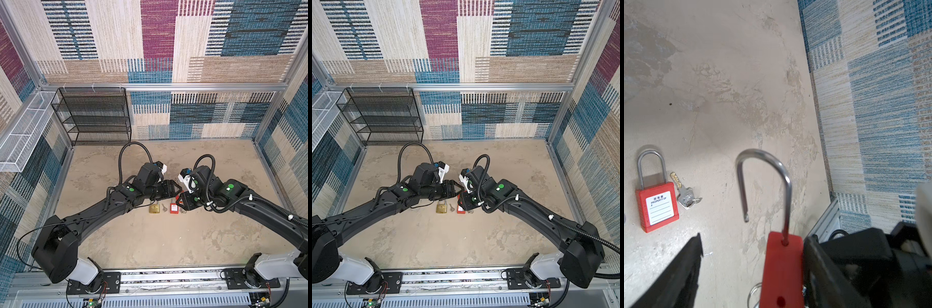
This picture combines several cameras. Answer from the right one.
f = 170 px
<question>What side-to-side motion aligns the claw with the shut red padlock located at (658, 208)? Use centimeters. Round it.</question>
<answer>left 11</answer>
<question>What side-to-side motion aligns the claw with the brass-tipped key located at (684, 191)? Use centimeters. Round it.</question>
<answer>left 9</answer>
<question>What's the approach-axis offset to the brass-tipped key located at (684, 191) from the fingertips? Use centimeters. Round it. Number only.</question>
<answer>13</answer>
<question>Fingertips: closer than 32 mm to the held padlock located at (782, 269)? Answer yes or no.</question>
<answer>yes</answer>
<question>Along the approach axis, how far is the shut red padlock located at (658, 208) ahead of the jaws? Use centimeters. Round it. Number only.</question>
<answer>9</answer>
